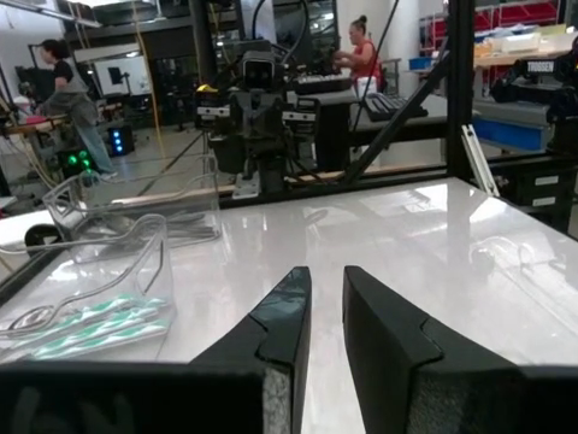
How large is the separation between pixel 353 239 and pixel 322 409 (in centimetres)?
29.1

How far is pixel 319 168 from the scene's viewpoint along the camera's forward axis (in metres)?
0.847

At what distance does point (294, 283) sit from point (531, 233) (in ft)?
1.705

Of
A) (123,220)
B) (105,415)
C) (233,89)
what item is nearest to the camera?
(105,415)

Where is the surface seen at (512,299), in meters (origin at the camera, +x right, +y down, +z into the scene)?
(0.222, 0.082, 0.385)

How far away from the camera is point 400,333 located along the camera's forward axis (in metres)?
0.068

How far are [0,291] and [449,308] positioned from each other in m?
0.542

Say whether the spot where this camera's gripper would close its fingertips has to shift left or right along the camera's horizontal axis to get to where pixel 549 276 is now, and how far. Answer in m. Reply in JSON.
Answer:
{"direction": "right", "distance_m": 0.269}

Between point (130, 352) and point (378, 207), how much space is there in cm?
43.2

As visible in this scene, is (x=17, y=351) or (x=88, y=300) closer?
(x=17, y=351)

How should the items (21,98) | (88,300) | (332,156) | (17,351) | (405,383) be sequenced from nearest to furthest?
(405,383), (17,351), (88,300), (332,156), (21,98)

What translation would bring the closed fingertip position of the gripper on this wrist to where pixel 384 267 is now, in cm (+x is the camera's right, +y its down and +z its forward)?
(10.6, 4.1, 36.3)

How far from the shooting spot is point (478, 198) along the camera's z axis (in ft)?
2.082

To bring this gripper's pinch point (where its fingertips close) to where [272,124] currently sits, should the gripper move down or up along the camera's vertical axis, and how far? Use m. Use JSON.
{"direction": "up", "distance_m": 0.151}

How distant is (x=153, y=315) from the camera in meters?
0.425

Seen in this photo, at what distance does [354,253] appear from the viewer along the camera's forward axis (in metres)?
0.514

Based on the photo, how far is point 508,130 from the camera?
2.054 meters

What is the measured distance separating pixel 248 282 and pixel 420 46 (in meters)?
4.250

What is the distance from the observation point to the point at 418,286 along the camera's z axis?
426 mm

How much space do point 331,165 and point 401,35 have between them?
3.778m

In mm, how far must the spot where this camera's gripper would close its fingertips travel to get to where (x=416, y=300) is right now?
325

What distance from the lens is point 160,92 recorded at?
368.2cm

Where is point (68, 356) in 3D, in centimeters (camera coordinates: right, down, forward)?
(-21.1, 13.3, 36.9)

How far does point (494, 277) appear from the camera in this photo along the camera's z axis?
1.389 feet

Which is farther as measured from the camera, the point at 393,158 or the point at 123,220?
the point at 393,158

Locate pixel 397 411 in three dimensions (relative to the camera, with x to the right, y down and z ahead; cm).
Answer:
(1.9, 3.4, 6.8)

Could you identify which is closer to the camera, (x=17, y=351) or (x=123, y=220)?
(x=17, y=351)
